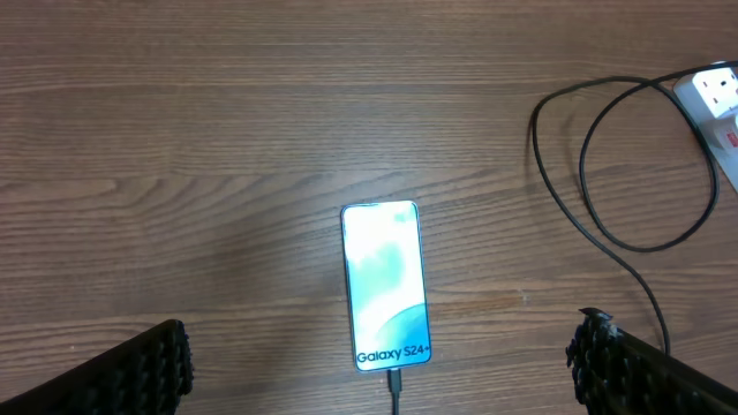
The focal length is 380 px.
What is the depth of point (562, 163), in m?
0.418
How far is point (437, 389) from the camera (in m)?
0.369
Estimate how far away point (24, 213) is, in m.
0.324
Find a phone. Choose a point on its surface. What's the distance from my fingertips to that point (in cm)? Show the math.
Where the fingertips would meet: pixel (366, 340), depth ≈ 9.5 cm
Phone: pixel (383, 251), depth ≈ 36.5 cm
Ahead = object depth − fingertip depth = 36.5 − 9.5 = 27.0 cm
Right of the fingertips ≈ 1.4 cm
Down from the fingertips ≈ 0.9 cm
Straight-line distance = √(ahead² + right² + down²) = √(27.0² + 1.4² + 0.9²) = 27.1 cm
